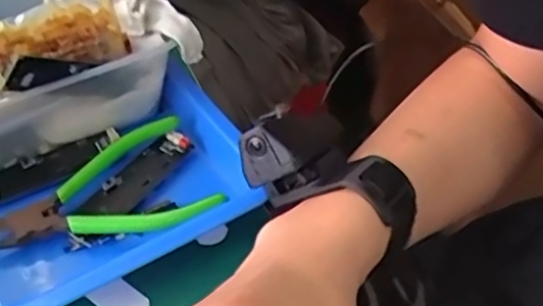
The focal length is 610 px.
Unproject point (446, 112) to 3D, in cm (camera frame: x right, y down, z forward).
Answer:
(10.2, -2.4, 36.3)

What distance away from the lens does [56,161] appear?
1.188ft

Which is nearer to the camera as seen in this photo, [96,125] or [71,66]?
[71,66]

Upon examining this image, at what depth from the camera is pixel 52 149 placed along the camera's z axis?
0.362m

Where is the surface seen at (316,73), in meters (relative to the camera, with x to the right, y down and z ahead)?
(0.058, -0.102, 0.795)

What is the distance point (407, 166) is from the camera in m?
0.337

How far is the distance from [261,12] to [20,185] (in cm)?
44.3

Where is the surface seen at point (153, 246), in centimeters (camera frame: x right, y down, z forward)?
(-5.9, 4.7, 30.5)

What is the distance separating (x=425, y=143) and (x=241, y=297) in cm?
17.4

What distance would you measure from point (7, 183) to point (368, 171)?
0.206m

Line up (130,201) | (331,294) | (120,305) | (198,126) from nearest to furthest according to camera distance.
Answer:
(331,294)
(120,305)
(130,201)
(198,126)

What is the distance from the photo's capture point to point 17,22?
1.070ft

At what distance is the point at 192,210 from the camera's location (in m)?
0.324

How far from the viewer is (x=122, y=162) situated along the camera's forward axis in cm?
36.0

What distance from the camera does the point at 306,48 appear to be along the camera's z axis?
760mm

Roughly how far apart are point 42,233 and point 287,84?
1.588ft

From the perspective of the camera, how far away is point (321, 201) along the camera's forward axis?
304mm

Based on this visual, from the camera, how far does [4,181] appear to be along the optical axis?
35.0cm

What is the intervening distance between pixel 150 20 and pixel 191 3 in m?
0.399

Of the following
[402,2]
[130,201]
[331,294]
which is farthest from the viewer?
[402,2]

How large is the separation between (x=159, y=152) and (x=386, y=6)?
2.932ft

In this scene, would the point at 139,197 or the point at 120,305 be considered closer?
the point at 120,305

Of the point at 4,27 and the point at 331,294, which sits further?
the point at 4,27
